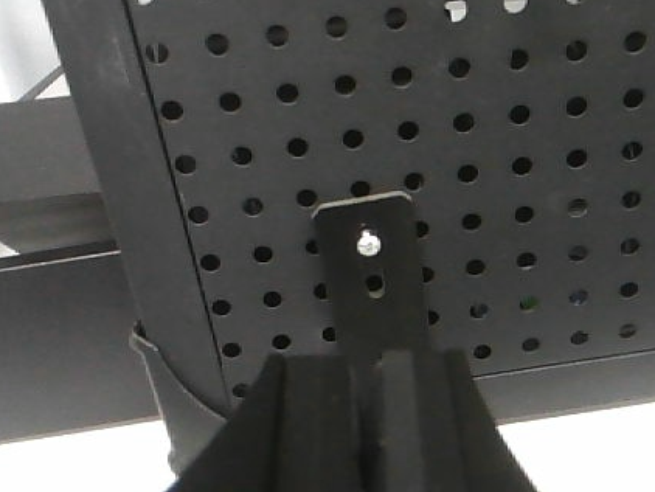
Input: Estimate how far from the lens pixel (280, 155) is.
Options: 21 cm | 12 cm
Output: 21 cm
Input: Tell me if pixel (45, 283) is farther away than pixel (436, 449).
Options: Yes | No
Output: Yes
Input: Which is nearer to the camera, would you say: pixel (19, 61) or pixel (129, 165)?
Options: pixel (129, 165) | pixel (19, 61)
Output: pixel (129, 165)
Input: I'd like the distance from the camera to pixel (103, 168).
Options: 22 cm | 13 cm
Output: 22 cm
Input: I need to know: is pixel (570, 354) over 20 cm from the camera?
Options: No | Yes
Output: Yes
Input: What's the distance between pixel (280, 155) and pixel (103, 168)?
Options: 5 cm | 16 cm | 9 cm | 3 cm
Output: 5 cm
